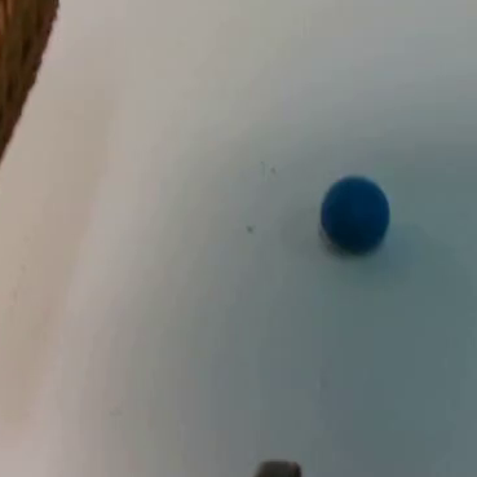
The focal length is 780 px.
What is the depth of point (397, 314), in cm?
44.3
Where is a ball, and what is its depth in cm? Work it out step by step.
Location: (354, 215)
Edge pixels: (354, 176), (354, 256)
Size in the image = 256 - 176 = 80 px
Actual size ~ 4.8 cm
Distance from the camera = focal length * actual size / size in the image = 780 * 4.8 / 80 = 46.8 cm
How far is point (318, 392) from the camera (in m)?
0.42
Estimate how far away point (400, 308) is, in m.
0.45
